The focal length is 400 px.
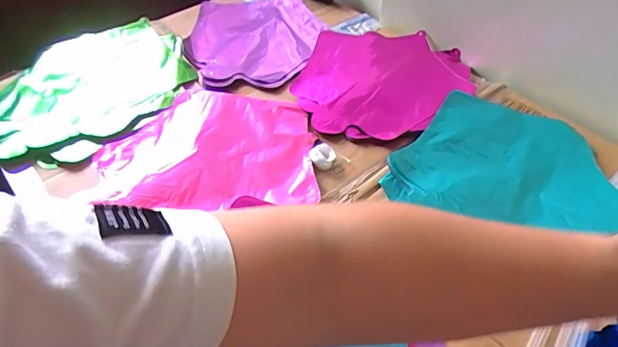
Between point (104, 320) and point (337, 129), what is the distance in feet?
1.248

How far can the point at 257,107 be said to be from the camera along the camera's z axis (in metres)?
0.516

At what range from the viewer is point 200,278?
175 millimetres

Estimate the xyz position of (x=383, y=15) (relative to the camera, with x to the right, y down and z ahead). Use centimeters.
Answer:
(13.0, -27.5, 69.5)

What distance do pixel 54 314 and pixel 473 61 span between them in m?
0.633

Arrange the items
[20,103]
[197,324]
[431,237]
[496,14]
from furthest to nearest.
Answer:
[496,14] > [20,103] > [431,237] > [197,324]

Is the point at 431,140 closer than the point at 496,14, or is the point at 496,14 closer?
the point at 431,140

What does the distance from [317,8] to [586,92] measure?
0.461 meters

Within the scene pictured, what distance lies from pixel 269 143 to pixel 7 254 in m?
0.347

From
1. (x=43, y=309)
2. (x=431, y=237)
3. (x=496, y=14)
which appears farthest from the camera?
(x=496, y=14)

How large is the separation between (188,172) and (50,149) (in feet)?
0.571

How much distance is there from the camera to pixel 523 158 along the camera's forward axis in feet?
1.547

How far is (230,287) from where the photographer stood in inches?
7.13

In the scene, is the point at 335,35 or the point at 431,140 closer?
the point at 431,140

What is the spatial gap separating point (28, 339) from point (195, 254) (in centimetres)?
6.5

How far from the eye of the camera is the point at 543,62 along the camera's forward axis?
1.917ft

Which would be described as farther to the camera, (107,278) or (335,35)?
(335,35)

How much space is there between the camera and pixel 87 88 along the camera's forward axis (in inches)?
22.02

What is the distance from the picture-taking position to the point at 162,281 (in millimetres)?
166

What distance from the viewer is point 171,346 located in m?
0.168

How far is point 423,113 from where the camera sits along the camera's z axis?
0.517 meters

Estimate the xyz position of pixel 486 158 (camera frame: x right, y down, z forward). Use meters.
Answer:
(0.207, -0.017, 0.465)

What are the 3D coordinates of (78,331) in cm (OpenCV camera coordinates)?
(-8.6, 5.8, 14.8)
